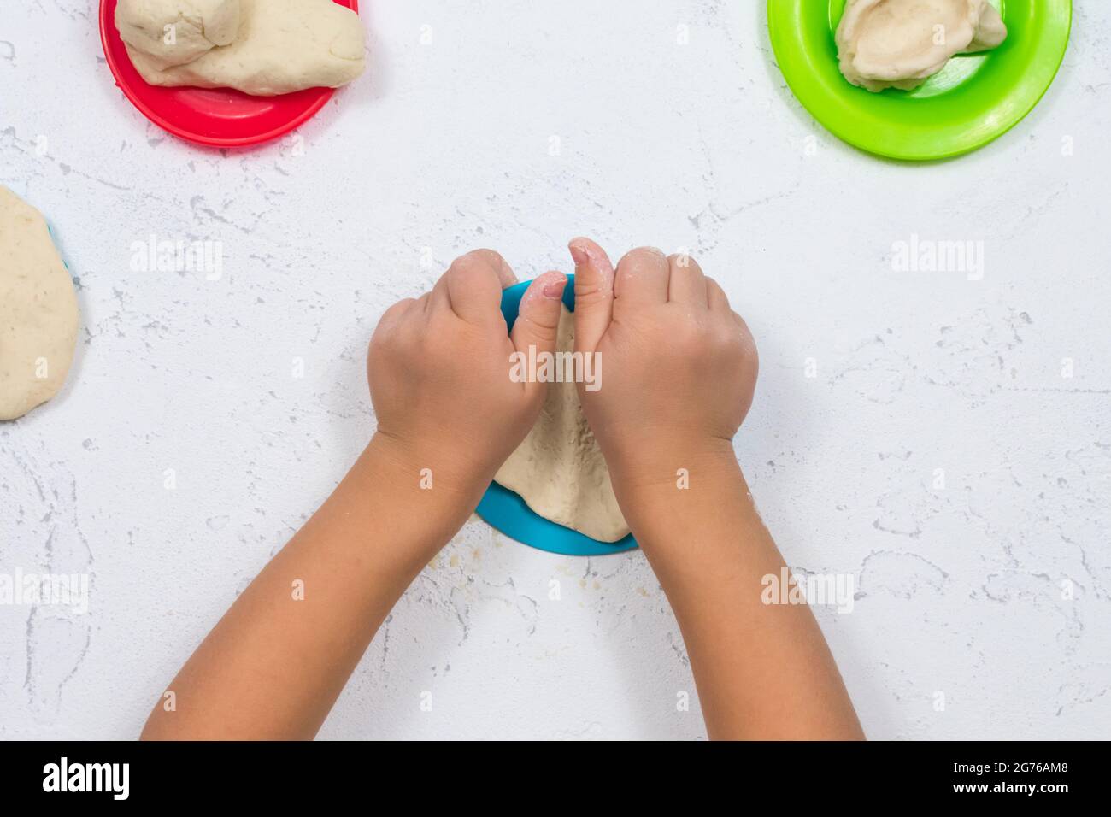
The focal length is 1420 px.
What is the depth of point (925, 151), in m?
0.518
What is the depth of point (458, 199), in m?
0.523
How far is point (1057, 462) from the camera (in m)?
0.524
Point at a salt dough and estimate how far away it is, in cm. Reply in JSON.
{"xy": [566, 462], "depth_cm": 50.3}
